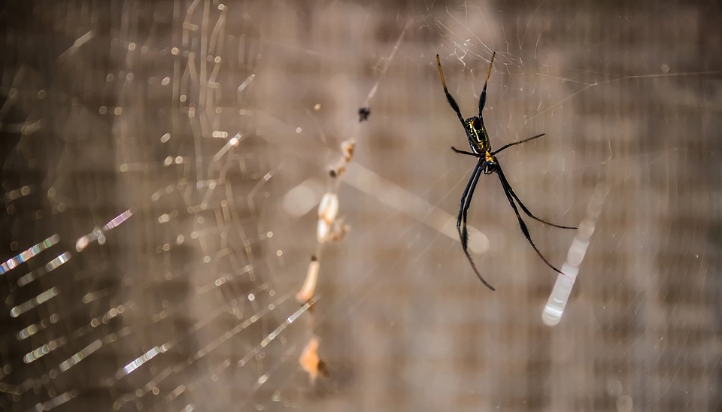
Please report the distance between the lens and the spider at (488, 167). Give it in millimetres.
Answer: 208 millimetres
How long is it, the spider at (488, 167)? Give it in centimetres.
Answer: 10.0 centimetres
